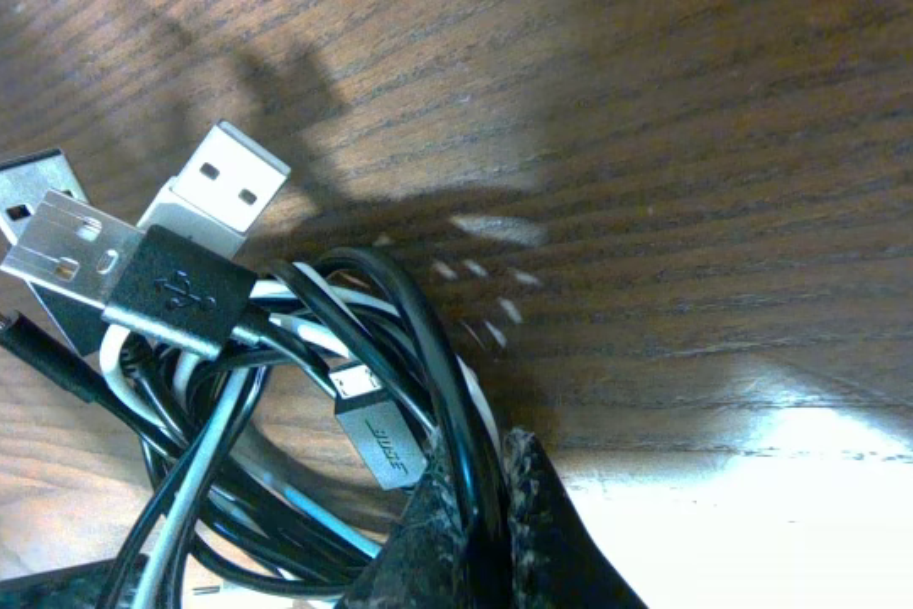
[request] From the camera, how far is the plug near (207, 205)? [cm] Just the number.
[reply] 8.3
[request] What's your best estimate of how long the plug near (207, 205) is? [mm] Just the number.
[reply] 18
